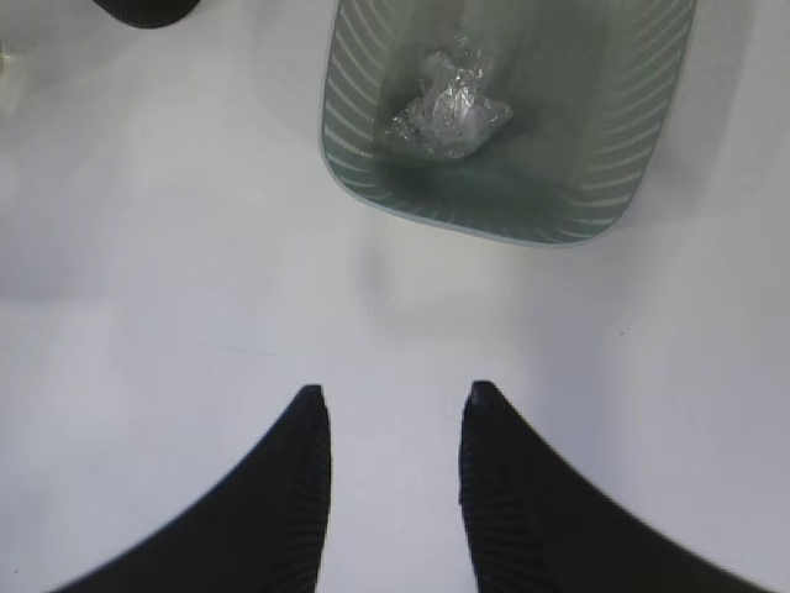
The green basket near column 494, row 185 closer than 60 cm to the fingertips? Format: JSON
=> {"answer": true}
From what the wrist cam shows, up or down to be dead-on the crumpled plastic sheet near column 447, row 110? Format: JSON
=> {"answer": "up"}
Lateral offset direction of the crumpled plastic sheet near column 447, row 110 relative to the TCP: left or right? Format: JSON
=> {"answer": "right"}
